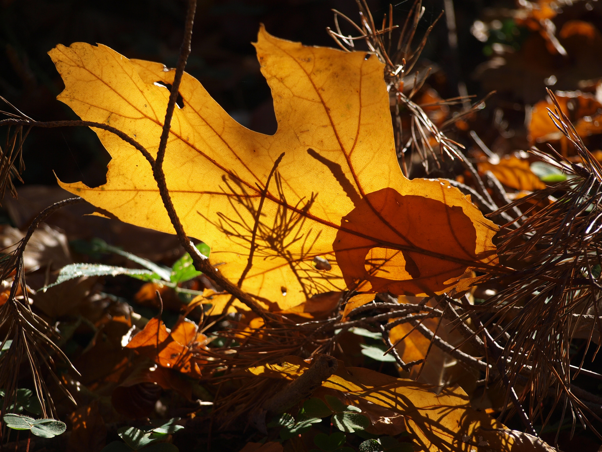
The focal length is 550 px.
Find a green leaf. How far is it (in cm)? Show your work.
Location: (94, 272)
Opposite edges: (38, 290), (151, 272)
Apparent size = √((151 − 38)² + (290 − 272)²) = 114 px
True size ≈ 4.7 cm
Distance = focal length × true size ÷ apparent size = 550 × 4.7 ÷ 114 = 22.7 cm
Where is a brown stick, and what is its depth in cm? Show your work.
Location: (302, 385)
Opposite edges: (268, 413), (336, 358)
Apparent size = √((336 − 268)² + (413 − 358)²) = 87 px
True size ≈ 2.5 cm
Distance = focal length × true size ÷ apparent size = 550 × 2.5 ÷ 87 = 15.8 cm
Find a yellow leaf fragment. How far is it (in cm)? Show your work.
Location: (279, 178)
Opposite edges: (62, 94), (495, 260)
Apparent size = √((495 − 62)² + (260 − 94)²) = 464 px
True size ≈ 13.8 cm
Distance = focal length × true size ÷ apparent size = 550 × 13.8 ÷ 464 = 16.4 cm
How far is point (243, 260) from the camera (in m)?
0.18
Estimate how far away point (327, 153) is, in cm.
15.9
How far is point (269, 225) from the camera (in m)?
0.17
